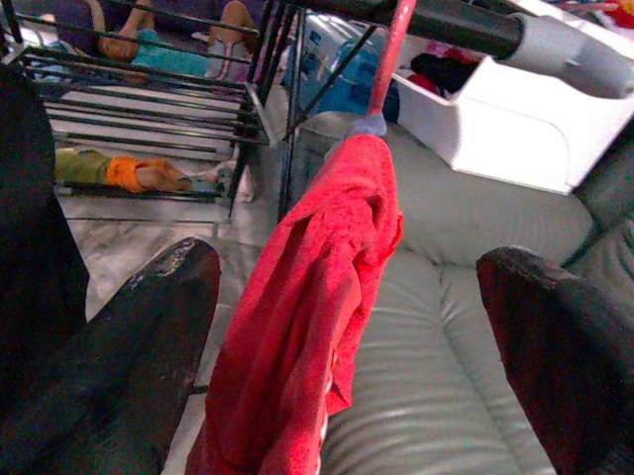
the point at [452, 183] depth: 645 mm
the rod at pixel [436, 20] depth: 186 mm
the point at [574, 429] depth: 67 mm
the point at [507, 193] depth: 677 mm
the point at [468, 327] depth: 562 mm
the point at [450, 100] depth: 631 mm
